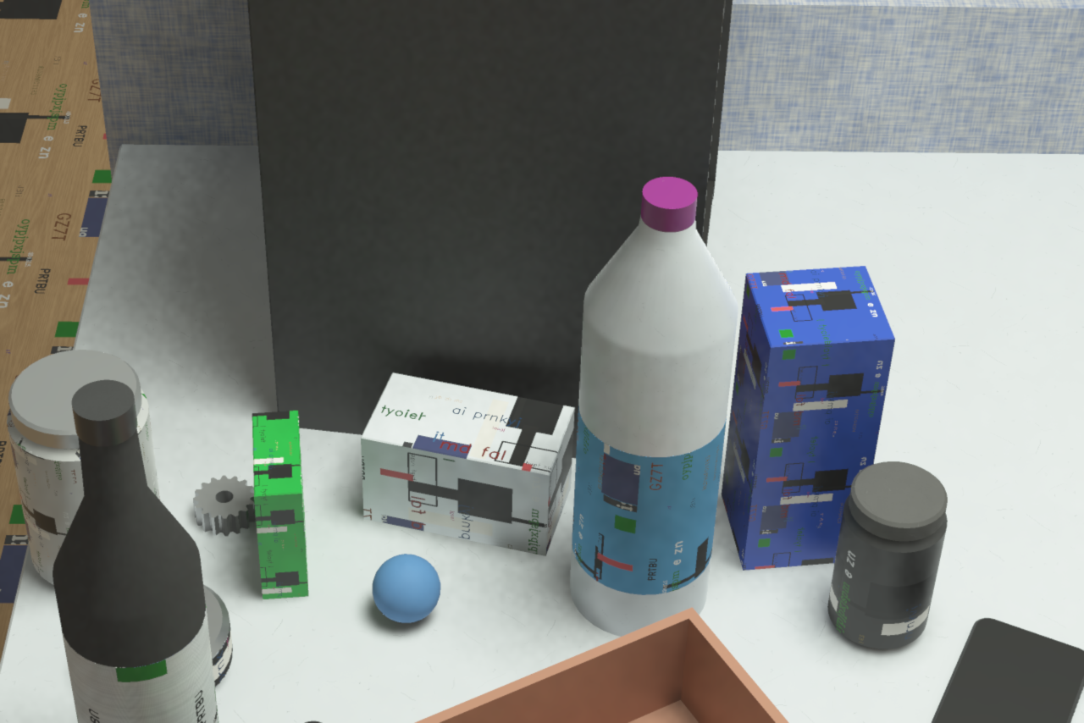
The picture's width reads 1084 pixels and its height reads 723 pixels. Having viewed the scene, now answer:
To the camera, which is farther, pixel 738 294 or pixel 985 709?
pixel 738 294

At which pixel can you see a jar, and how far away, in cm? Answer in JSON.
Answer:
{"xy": [887, 554], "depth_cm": 126.6}

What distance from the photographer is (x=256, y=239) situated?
1.63 m

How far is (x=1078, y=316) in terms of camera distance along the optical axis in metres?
1.58

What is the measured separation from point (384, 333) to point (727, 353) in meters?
0.29

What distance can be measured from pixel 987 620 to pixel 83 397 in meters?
0.60

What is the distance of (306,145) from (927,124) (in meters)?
0.62

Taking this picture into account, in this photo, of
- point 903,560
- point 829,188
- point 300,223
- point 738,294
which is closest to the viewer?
point 903,560

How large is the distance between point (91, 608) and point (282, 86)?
36.7cm

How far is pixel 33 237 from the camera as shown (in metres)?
2.95

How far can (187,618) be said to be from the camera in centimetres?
110.1

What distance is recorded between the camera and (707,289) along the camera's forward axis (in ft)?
3.87

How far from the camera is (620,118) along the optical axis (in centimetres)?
127.0

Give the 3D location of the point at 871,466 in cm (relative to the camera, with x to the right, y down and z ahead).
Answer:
(20.0, 6.4, 129.1)

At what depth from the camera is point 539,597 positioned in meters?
1.35

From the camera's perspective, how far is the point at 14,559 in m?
2.48

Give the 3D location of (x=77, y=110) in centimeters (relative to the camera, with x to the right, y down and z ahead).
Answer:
(-69.8, -37.7, 319.3)
